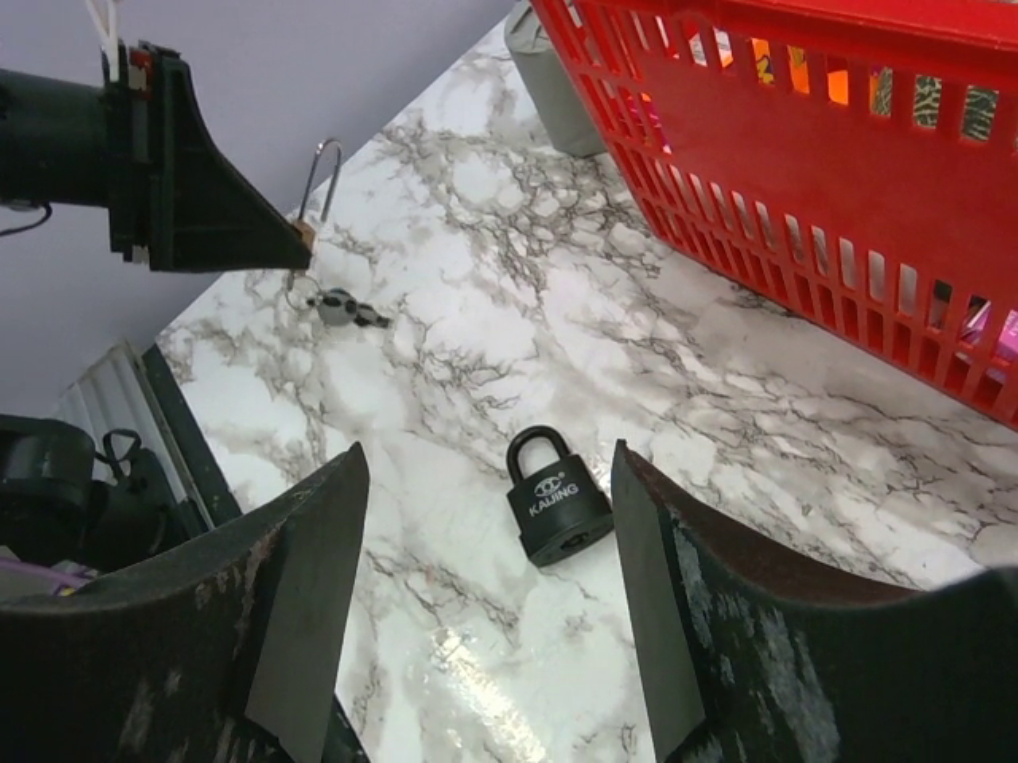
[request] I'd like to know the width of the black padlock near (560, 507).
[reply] 5.1cm
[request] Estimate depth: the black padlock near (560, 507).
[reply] 36.1cm
